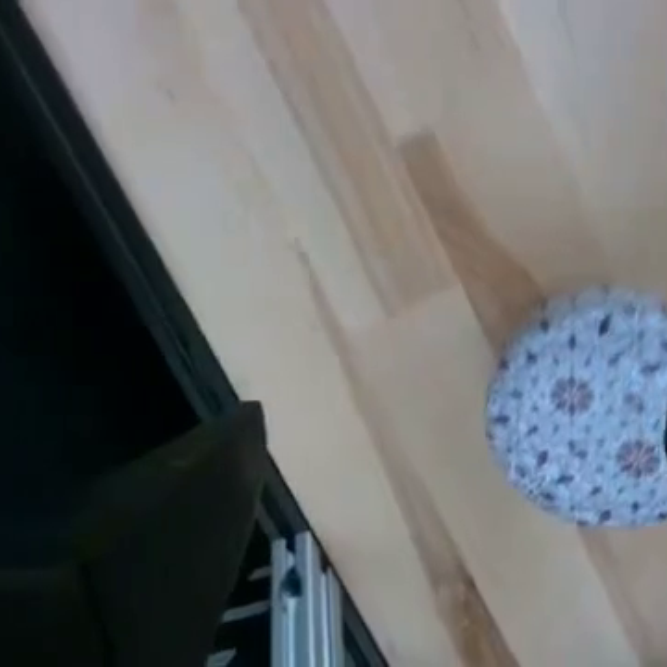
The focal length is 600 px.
end effector approach distance the small round patterned dish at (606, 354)	4 cm
the small round patterned dish left/right from fingers	Right 3 cm
